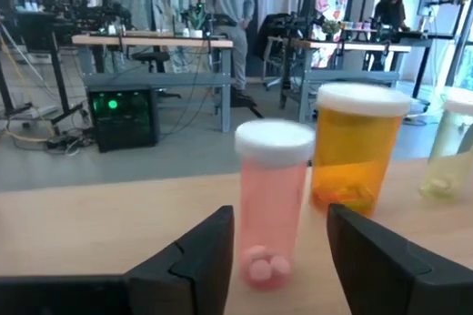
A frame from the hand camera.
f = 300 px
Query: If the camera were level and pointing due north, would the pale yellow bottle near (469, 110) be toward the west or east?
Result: east
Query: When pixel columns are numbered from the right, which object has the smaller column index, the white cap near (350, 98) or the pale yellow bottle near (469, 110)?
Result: the pale yellow bottle
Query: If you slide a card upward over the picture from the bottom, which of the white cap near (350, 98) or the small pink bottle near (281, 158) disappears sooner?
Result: the small pink bottle
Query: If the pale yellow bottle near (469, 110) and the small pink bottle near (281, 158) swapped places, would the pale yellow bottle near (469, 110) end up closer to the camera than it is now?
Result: yes
